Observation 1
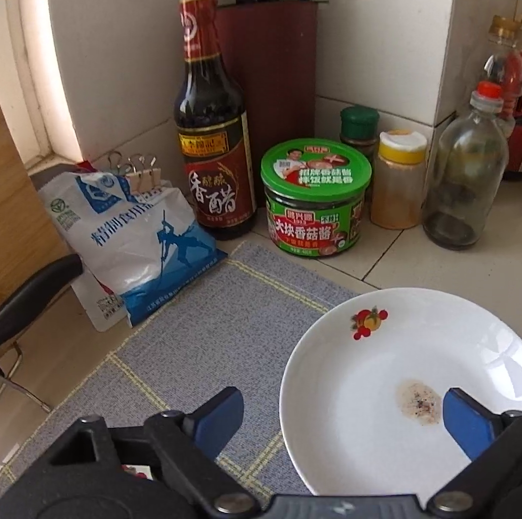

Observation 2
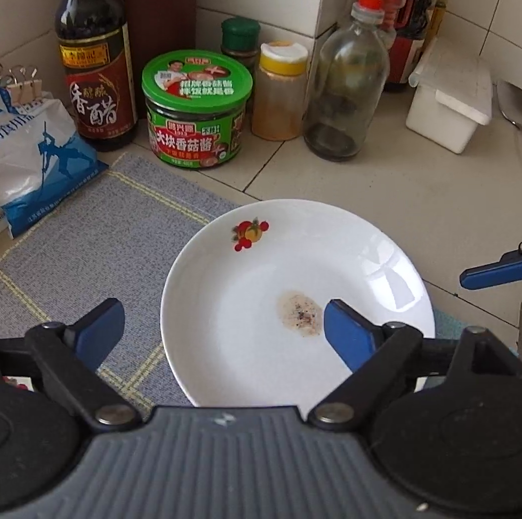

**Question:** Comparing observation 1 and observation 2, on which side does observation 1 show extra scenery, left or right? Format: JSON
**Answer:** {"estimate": "left"}

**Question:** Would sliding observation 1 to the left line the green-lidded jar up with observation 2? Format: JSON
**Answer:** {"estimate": "yes"}

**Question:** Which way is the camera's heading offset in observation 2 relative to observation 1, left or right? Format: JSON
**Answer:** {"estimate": "right"}

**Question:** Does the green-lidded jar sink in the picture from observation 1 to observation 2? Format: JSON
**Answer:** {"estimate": "no"}

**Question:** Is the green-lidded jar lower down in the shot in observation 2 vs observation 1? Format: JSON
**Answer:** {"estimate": "no"}

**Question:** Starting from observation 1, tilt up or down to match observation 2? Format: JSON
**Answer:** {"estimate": "down"}

